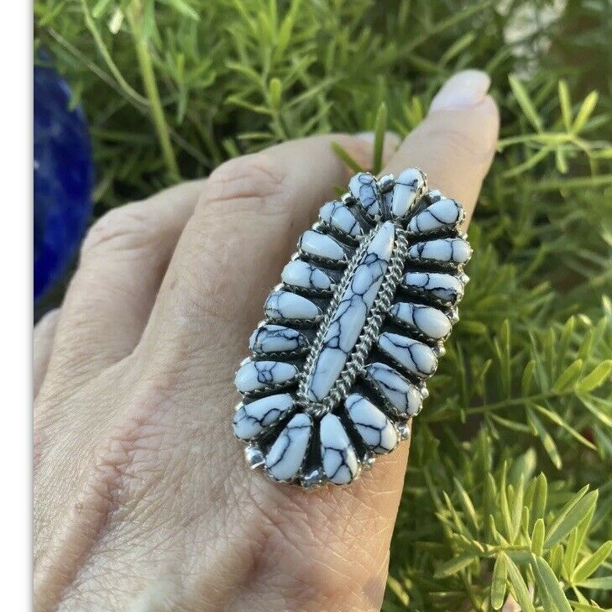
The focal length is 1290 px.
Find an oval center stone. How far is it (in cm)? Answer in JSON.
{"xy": [349, 314], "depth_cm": 21.0}
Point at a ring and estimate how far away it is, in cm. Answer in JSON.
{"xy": [352, 332], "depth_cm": 20.9}
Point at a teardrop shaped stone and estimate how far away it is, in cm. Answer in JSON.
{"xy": [290, 448], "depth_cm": 20.8}
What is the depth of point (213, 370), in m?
0.231
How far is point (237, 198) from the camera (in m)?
0.246
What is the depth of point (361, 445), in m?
0.209
